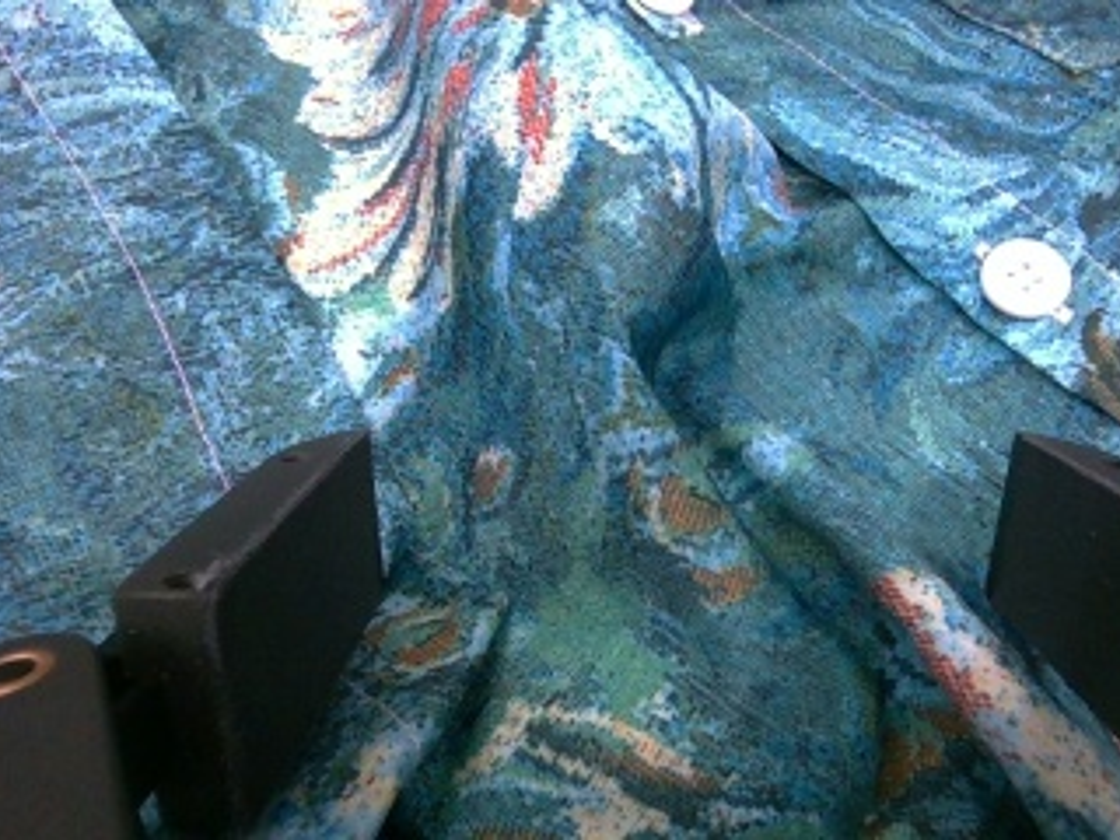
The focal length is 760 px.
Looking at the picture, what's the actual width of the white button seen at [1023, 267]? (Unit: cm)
1.3 cm.
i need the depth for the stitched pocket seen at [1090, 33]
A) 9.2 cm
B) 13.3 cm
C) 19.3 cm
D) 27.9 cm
B) 13.3 cm
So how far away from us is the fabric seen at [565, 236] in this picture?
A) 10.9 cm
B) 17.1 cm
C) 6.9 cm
A) 10.9 cm
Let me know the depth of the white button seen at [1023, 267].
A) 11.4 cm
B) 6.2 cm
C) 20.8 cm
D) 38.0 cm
A) 11.4 cm
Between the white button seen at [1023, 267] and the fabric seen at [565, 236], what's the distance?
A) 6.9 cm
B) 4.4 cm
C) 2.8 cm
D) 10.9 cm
A) 6.9 cm
